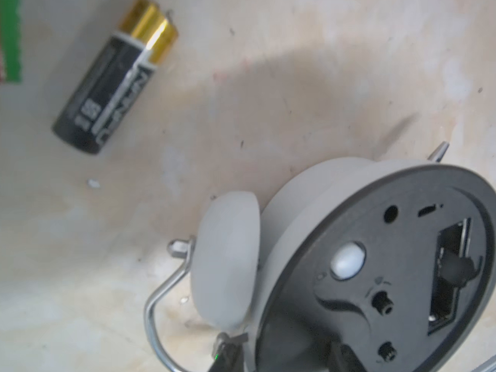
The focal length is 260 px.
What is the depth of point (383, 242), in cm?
8.6
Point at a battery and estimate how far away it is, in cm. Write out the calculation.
Location: (123, 67)
Edge pixels: (71, 144), (161, 12)
Size in the image = √((161 - 71)² + (144 - 12)²) = 160 px
True size ≈ 4.7 cm
Depth = focal length · true size / size in the image = 260 · 4.7 / 160 = 7.6 cm
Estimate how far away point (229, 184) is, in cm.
11.2
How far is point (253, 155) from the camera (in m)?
0.111
